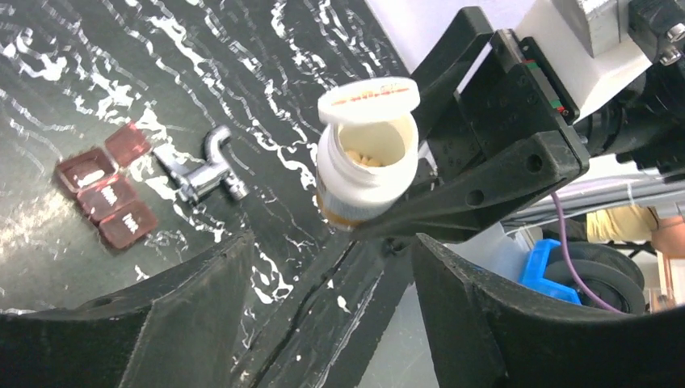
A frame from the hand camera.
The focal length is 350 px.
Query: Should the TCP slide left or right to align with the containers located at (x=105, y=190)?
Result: Left.
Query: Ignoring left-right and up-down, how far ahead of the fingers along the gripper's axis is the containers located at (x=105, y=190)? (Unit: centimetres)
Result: Approx. 11.0 centimetres.
